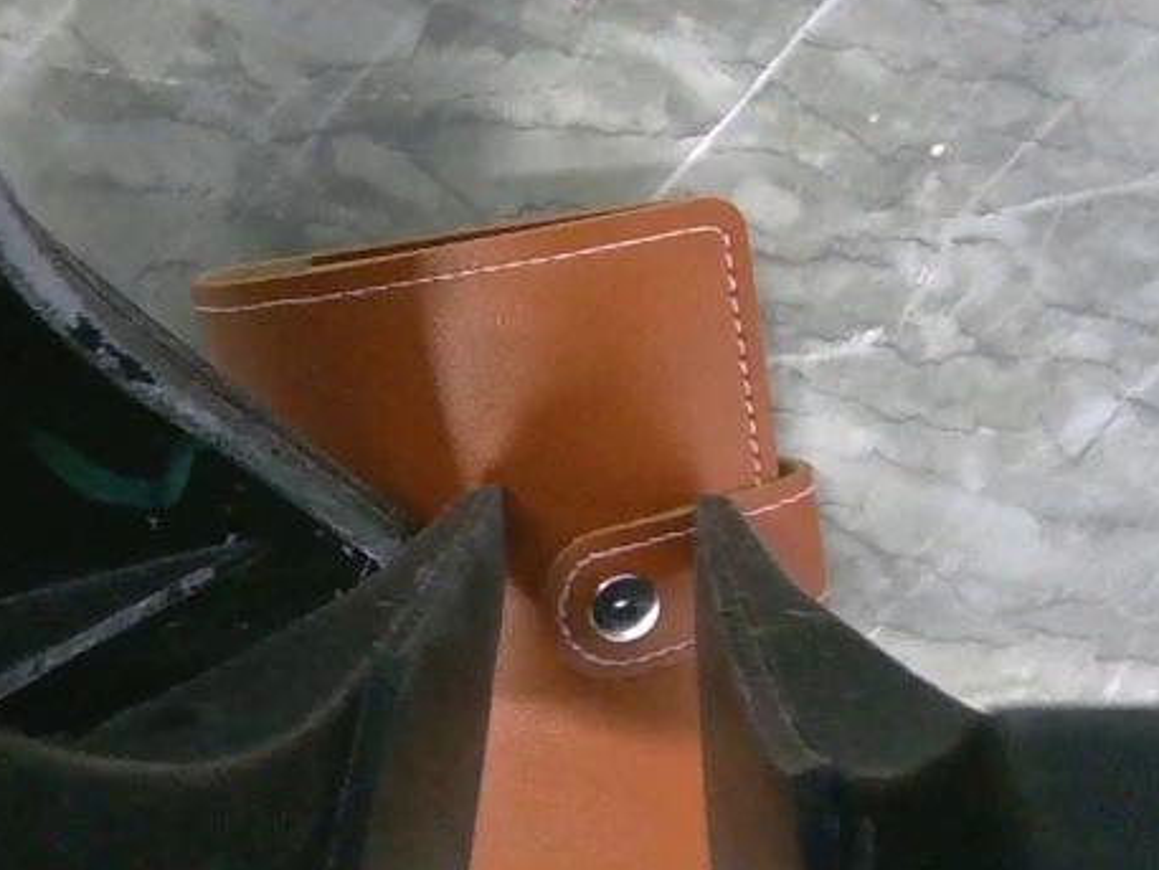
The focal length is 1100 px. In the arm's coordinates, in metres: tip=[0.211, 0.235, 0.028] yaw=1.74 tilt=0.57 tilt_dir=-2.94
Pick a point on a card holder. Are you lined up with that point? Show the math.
Card holder: pixel (531, 353)
Where the gripper would land: (593, 518)
Error right in the picture: about -0.008 m
Error up in the picture: about 0.023 m
Picture right, in the arm's axes = (cos(yaw), sin(yaw)) = (cos(1.74), sin(1.74)) = (-0.168, 0.986)
Picture up, in the arm's axes = (-sin(yaw), cos(yaw)) = (-0.986, -0.168)
Move = error right * picture right + error up * picture up = -0.008 * (-0.168, 0.986) + 0.023 * (-0.986, -0.168) = (-0.021, -0.012) m
Goal = tip + move = (0.211, 0.235) + (-0.021, -0.012) = (0.190, 0.223) m
Length of the move = sqrt((-0.021)^2 + (-0.012)^2) = 0.024 m
Lined up (within 0.02 m)? 0.024 >= 0.02, so no
